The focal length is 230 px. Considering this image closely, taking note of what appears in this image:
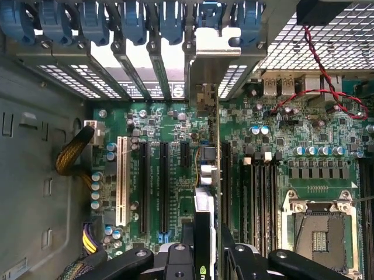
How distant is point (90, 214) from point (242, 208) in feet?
0.515

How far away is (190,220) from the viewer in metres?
0.232

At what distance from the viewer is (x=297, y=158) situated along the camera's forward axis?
9.30 inches

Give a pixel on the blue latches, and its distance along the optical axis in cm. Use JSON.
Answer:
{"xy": [135, 23], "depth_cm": 11.6}

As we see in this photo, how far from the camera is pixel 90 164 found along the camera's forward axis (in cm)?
23.4

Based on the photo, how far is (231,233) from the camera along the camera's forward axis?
230 millimetres

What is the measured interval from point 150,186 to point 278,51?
0.546ft

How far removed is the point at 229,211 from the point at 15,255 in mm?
173

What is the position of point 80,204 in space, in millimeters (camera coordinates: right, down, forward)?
(-103, 60, 224)

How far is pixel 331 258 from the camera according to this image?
0.748 feet

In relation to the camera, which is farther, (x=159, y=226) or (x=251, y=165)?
(x=159, y=226)

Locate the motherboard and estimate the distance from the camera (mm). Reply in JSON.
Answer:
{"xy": [163, 122], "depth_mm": 239}

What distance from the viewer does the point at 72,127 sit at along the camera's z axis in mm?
211

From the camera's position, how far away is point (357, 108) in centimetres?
24.0

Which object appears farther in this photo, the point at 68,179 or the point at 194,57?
the point at 68,179

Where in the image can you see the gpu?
[202, 210]

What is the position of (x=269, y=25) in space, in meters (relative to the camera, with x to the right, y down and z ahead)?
(0.047, -0.067, 0.130)

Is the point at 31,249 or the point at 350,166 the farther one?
the point at 350,166

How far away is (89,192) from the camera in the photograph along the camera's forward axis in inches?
9.47

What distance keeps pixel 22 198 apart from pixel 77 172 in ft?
0.213
